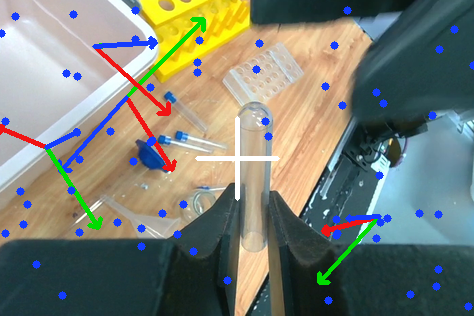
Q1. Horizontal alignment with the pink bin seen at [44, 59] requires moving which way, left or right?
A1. Left.

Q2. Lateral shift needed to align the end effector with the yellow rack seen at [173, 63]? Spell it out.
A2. Left one hundred thirty-three millimetres.

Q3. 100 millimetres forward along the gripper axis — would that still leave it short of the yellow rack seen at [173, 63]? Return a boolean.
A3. True

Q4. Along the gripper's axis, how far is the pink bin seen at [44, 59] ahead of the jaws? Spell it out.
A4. Two hundred sixty-one millimetres.

